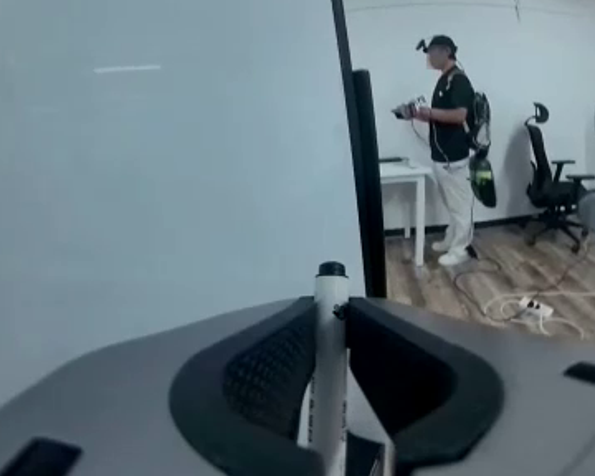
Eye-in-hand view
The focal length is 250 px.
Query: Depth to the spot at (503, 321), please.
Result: 1.18 metres
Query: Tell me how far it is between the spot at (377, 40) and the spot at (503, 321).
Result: 2.36 metres
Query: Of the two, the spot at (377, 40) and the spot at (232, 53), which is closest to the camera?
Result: the spot at (232, 53)
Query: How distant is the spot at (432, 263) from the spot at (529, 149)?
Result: 1.52 metres
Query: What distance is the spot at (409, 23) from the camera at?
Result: 1.52 metres
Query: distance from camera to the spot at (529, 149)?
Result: 1.69 metres
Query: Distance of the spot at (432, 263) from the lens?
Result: 1.90 metres
